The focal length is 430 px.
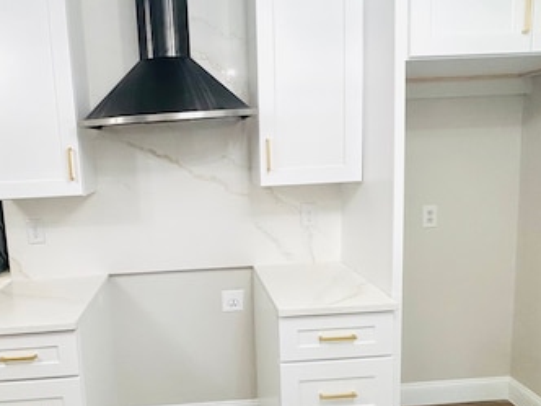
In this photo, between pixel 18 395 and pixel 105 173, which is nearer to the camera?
pixel 18 395

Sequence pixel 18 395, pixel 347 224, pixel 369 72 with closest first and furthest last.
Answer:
1. pixel 18 395
2. pixel 369 72
3. pixel 347 224

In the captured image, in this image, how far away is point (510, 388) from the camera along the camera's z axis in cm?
269

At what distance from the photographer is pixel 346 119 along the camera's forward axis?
2.00 m

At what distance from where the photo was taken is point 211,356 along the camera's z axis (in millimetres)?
2361

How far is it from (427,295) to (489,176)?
0.73 meters

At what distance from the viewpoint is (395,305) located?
1.80 m

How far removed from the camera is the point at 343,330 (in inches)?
70.1

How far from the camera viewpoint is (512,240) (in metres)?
2.61

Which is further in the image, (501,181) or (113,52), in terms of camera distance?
(501,181)

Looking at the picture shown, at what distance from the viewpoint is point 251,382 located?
2.41 meters

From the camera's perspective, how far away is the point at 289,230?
235 centimetres

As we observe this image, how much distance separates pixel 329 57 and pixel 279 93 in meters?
0.27

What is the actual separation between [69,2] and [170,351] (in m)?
1.82

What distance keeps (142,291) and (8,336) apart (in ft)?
2.65

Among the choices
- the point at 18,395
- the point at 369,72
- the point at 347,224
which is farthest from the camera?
the point at 347,224

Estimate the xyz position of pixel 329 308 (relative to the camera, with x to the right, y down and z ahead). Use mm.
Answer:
(218, 424, 1746)

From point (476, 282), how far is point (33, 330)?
232 cm

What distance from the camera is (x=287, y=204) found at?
233 centimetres

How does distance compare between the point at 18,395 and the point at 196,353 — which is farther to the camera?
the point at 196,353

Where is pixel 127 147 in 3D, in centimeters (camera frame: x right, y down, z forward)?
(-76, -29, 214)

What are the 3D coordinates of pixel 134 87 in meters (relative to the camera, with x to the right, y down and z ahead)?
(-0.61, -0.51, 1.81)

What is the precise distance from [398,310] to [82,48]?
6.12 feet
